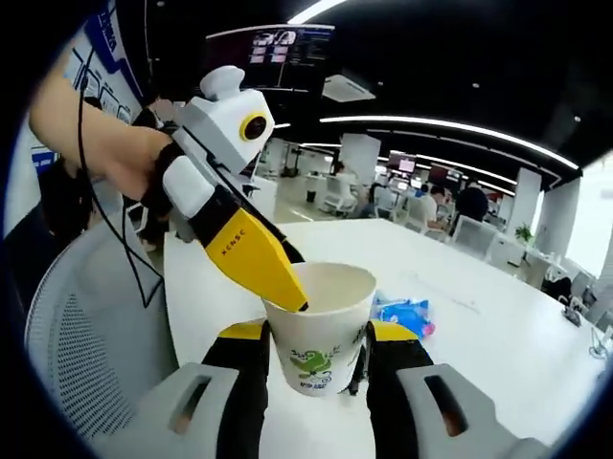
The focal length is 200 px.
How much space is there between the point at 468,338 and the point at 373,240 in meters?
0.548

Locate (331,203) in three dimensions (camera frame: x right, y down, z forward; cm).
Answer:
(27.7, -52.0, 348.7)

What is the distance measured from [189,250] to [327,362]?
0.495 metres

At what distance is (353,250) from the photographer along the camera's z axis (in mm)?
659

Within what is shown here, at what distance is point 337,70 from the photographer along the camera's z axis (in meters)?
2.294

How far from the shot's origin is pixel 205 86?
111mm

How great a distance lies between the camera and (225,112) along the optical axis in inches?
4.47

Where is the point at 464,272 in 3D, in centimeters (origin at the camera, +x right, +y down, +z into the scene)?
(57.3, 15.2, 61.8)

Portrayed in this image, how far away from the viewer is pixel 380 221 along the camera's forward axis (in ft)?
3.929

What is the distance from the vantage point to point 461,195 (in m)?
2.106

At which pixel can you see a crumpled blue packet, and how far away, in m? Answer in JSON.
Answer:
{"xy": [402, 314], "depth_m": 0.308}

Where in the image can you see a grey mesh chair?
(87, 363)

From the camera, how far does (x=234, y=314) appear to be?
0.960 feet

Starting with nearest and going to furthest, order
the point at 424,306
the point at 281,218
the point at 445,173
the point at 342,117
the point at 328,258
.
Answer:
the point at 424,306
the point at 328,258
the point at 445,173
the point at 281,218
the point at 342,117

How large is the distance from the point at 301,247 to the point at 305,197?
15.837 ft

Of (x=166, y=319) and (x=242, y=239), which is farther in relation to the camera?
(x=166, y=319)

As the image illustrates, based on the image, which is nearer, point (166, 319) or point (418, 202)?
point (166, 319)

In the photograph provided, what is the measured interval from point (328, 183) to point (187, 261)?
3.260 m

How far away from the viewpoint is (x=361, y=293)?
11.3 cm
